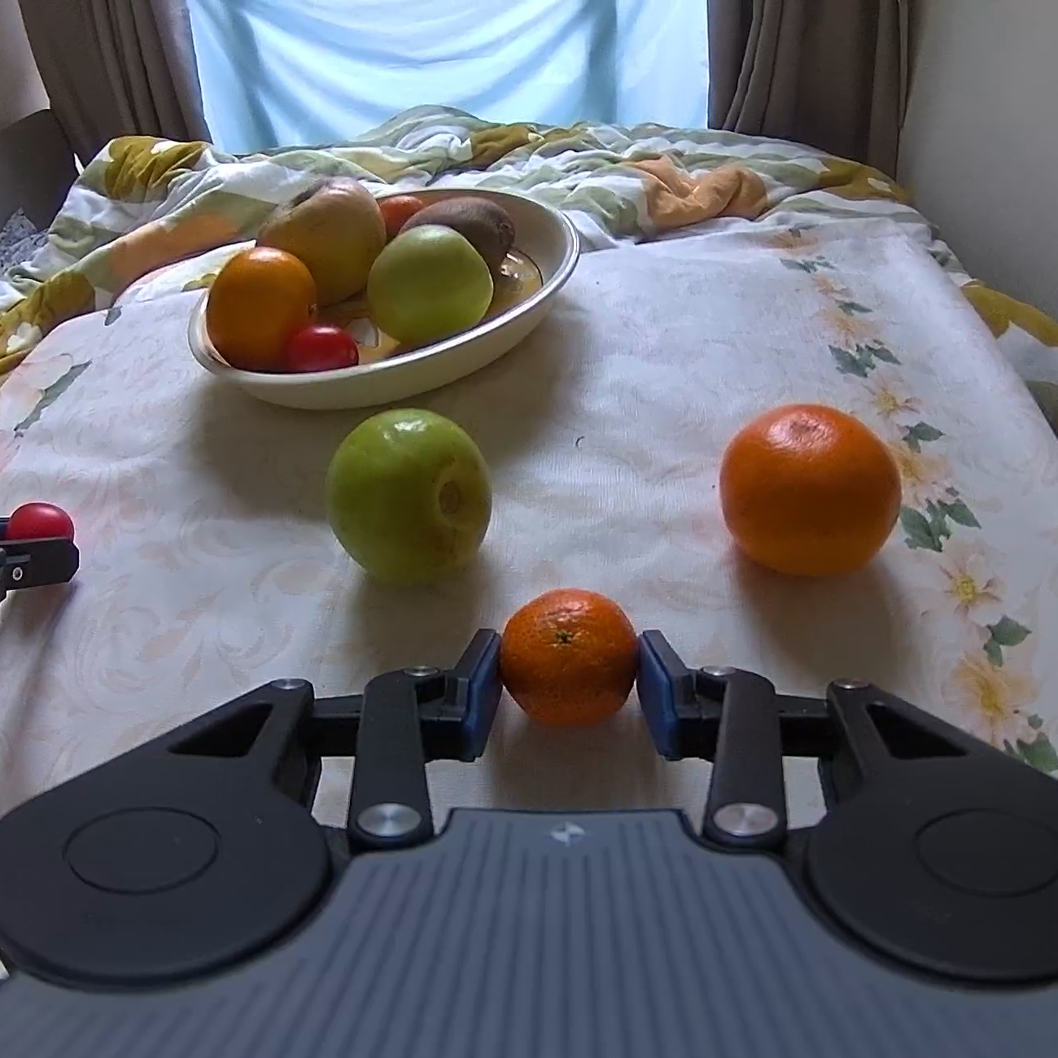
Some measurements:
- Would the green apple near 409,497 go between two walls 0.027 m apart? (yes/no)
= no
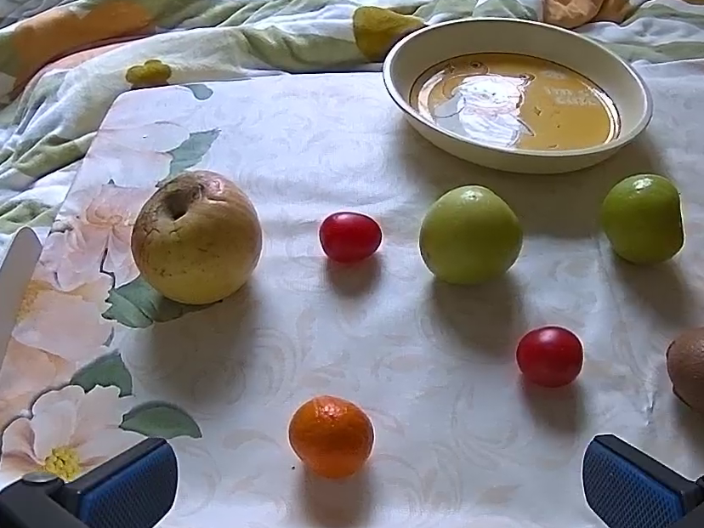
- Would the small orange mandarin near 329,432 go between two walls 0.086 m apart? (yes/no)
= yes
